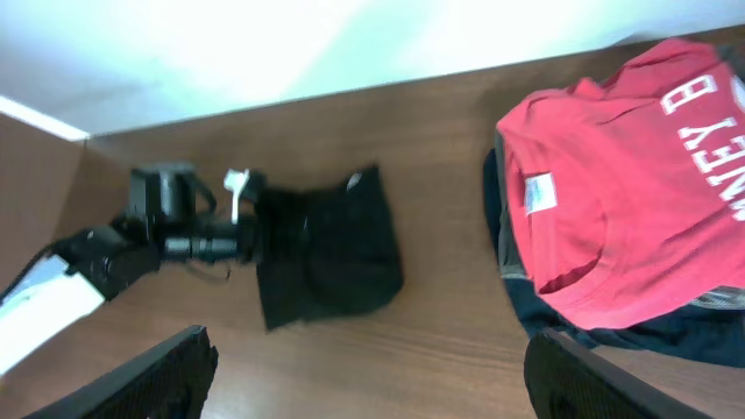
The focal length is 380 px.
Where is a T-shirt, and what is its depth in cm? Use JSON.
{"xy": [624, 147], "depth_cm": 36.4}
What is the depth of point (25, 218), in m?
0.908
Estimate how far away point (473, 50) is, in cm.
54.1
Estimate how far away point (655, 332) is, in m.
0.377
